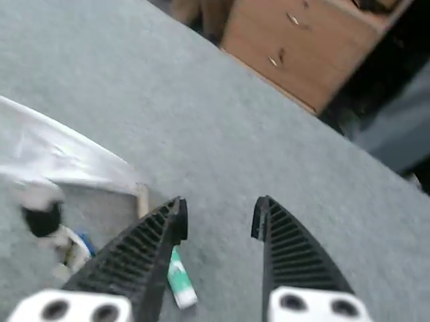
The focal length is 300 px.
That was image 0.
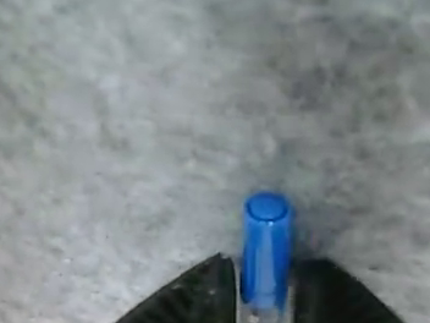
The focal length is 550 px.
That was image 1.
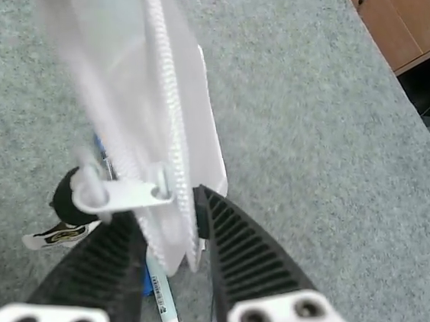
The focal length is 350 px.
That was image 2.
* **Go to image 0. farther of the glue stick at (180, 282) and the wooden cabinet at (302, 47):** wooden cabinet
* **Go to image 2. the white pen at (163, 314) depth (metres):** 0.259
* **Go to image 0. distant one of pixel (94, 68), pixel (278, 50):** pixel (278, 50)
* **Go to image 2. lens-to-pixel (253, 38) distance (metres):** 0.366
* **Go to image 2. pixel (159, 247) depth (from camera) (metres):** 0.113
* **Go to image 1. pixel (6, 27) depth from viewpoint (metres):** 0.097
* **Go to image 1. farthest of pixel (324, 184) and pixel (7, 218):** pixel (7, 218)
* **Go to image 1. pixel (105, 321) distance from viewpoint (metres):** 0.151
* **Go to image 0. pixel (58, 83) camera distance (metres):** 0.398
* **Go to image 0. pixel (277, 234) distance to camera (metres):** 0.105
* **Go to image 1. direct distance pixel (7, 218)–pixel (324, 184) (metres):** 0.074
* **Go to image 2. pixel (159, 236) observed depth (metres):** 0.112
